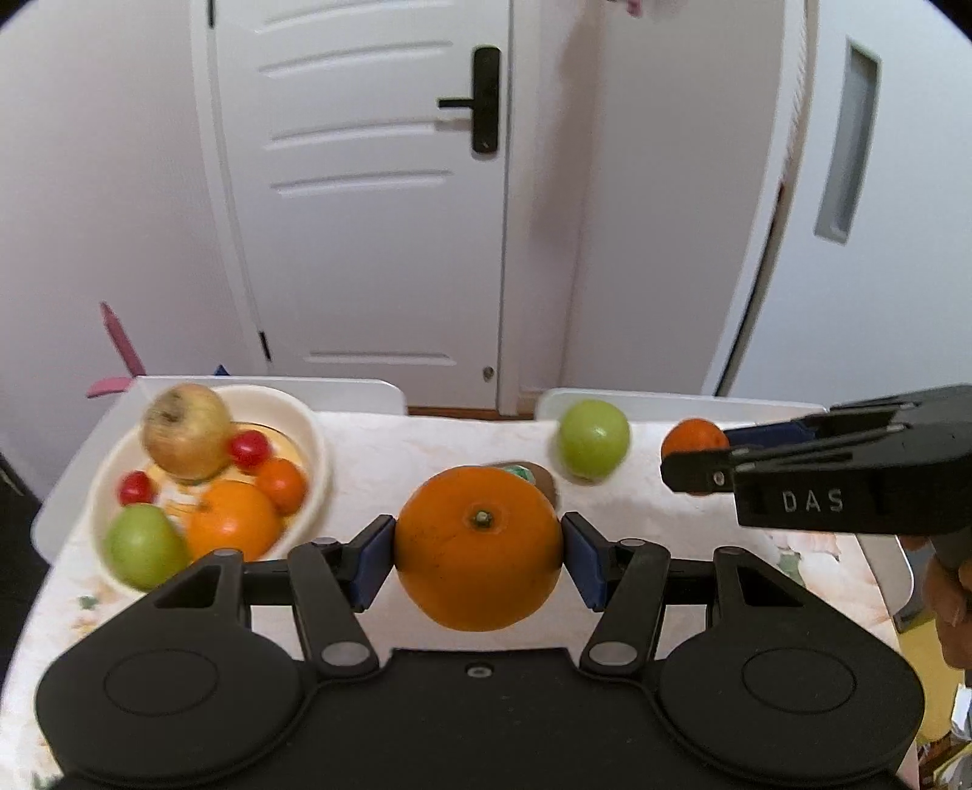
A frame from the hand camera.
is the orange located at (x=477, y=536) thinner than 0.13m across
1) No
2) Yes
2

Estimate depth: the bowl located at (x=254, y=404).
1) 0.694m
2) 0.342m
2

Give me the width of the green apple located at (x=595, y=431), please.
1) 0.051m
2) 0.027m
1

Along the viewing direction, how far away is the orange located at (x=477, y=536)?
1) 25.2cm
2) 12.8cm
2

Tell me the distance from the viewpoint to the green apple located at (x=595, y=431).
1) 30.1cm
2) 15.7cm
1

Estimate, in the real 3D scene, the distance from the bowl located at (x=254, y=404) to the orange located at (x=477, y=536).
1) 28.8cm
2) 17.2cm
1

